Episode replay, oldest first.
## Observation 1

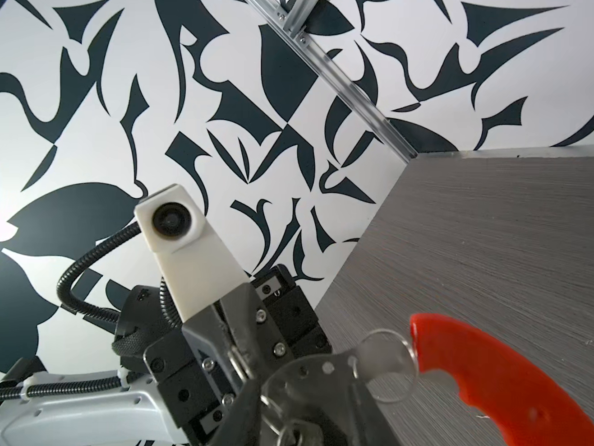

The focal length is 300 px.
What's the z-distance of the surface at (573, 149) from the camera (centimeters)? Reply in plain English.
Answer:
About 42.8 cm.
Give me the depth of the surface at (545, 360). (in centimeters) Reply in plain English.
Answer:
Depth: 31.3 cm.
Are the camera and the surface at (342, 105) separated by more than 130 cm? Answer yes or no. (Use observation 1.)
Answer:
No
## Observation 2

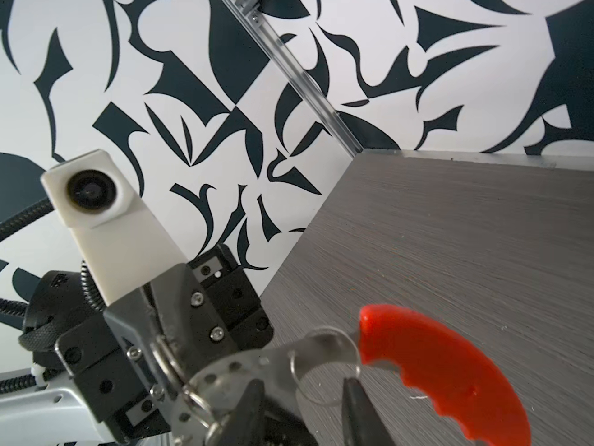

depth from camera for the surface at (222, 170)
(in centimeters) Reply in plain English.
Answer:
Close to 70.0 cm.
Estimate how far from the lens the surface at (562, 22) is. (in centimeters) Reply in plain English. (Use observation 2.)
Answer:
Roughly 30.3 cm from the viewpoint.
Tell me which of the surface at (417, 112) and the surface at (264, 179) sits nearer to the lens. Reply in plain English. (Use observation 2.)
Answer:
The surface at (417, 112) sits closer.
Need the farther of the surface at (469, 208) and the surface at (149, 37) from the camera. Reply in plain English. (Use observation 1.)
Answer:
The farther one is the surface at (149, 37).
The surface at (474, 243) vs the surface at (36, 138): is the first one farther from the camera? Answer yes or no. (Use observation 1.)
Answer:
No
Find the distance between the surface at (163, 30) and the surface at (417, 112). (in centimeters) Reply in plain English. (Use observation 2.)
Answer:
Looks like 51.2 cm.
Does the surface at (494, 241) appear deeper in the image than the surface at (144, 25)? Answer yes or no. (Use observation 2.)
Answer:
No
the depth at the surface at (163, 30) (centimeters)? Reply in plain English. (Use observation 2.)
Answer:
Close to 59.1 cm.
